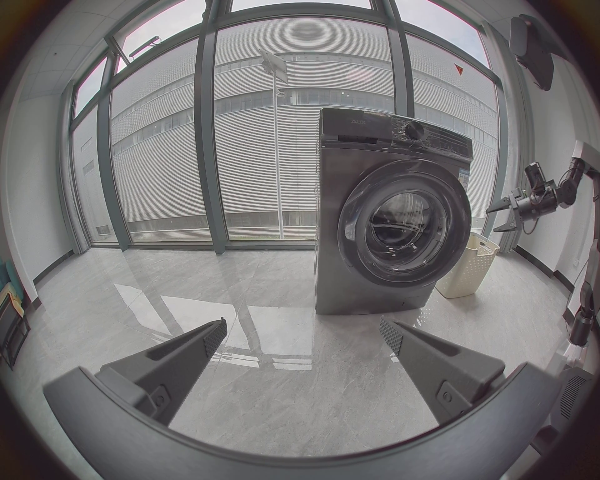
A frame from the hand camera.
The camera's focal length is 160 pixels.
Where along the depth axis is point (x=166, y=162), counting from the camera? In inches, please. 44.8 inches from the camera.
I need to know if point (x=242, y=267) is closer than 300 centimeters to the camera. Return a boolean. True
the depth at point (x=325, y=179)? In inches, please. Maybe 18.9 inches.
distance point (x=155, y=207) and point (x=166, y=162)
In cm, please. Around 49.6 centimeters.
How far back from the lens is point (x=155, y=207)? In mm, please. That's 1323 millimeters.
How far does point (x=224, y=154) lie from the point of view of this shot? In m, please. The camera is 1.137 meters from point (x=224, y=154).
